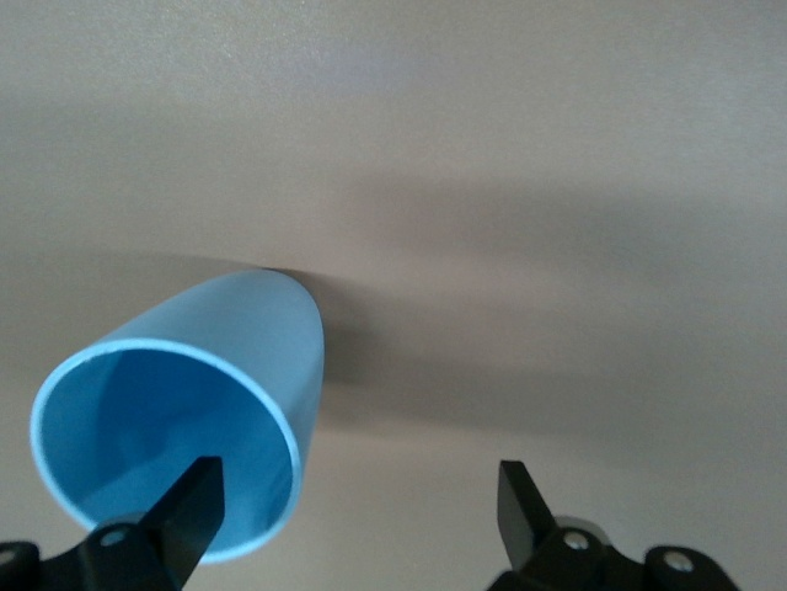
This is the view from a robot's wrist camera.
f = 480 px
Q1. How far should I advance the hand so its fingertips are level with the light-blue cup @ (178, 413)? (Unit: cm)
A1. 2.8 centimeters

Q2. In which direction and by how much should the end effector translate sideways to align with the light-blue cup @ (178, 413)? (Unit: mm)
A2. Left by 76 millimeters

